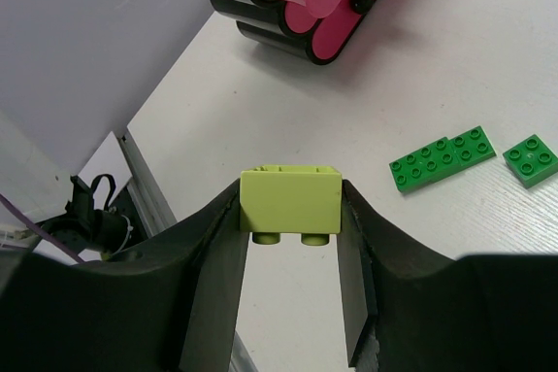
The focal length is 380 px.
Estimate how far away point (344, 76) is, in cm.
50.8
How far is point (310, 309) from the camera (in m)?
0.393
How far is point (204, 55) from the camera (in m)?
0.751
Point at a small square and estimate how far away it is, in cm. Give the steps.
Pixel: (531, 160)
Edge pixels: (521, 143), (544, 180)
Apparent size = sqrt((544 - 521)^2 + (180 - 143)^2) = 44 px
True size ≈ 3.6 cm
Distance = focal length * true size / apparent size = 380 * 3.6 / 44 = 31.1 cm
